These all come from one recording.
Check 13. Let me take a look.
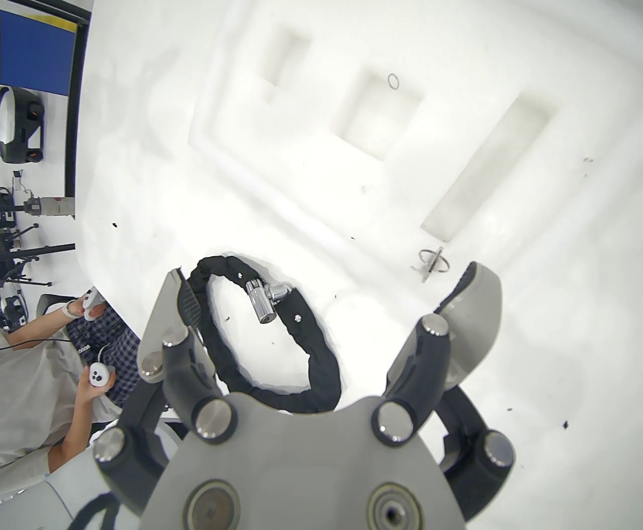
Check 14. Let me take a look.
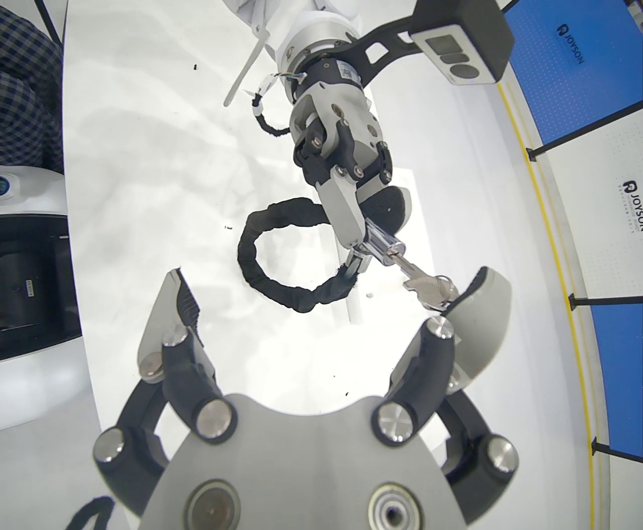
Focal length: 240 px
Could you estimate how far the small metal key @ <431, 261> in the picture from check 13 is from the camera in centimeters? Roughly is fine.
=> 16 centimetres.
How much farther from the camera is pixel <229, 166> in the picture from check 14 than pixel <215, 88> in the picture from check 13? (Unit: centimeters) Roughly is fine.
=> 19 centimetres.
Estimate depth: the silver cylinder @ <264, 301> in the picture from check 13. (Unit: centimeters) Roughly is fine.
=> 24 centimetres.
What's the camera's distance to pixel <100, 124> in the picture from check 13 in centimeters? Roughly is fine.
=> 39 centimetres.
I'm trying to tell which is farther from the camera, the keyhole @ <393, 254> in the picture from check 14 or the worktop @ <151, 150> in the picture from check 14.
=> The worktop.
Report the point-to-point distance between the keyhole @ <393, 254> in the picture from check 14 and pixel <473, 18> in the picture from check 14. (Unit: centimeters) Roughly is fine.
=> 13 centimetres.
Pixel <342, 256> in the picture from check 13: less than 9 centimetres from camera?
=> No.
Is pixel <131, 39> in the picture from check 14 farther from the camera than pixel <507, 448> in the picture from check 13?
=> Yes.
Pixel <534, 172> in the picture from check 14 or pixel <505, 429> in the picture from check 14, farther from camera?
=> Pixel <534, 172> in the picture from check 14.
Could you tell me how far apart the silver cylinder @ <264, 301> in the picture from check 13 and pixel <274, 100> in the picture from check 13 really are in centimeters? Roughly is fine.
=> 18 centimetres.
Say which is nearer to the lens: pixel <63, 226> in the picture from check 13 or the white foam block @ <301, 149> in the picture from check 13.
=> The white foam block @ <301, 149> in the picture from check 13.
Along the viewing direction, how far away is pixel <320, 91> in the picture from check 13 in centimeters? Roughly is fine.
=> 18 centimetres.
